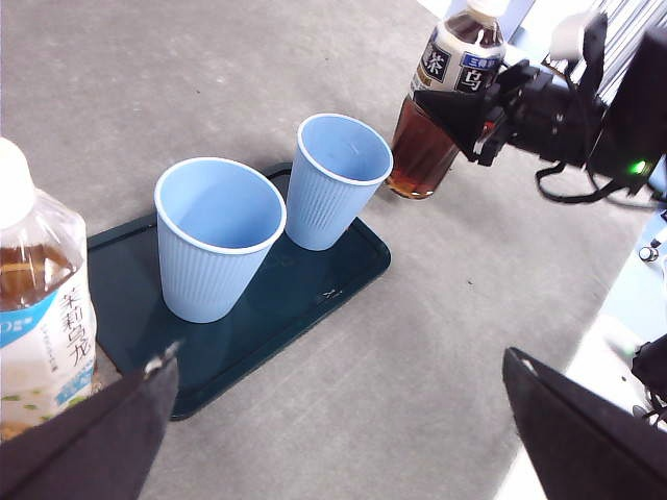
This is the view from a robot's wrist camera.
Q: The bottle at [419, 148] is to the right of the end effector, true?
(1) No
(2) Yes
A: 2
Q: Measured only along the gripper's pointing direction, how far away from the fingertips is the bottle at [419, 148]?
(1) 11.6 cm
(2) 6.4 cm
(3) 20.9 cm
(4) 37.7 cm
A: 4
